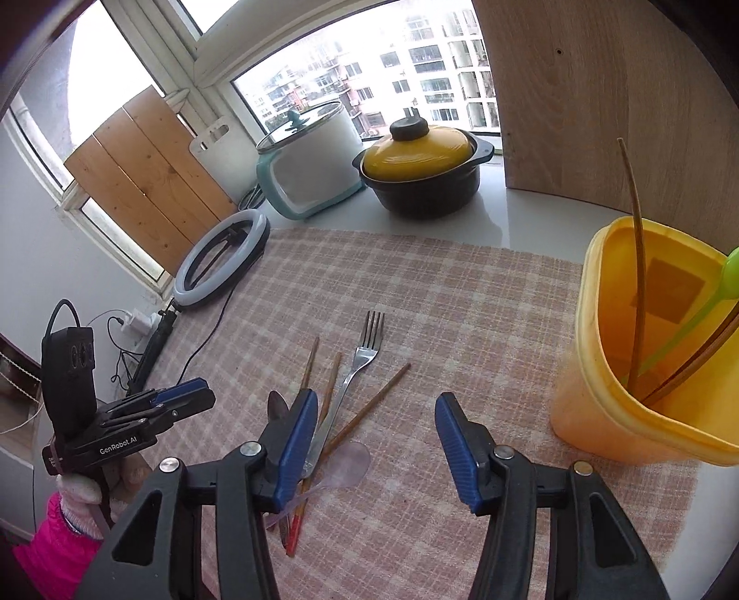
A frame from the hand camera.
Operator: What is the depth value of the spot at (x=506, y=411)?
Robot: 20.9 centimetres
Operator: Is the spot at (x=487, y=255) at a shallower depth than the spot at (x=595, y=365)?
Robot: no
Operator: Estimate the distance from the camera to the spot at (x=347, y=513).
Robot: 20.9 centimetres
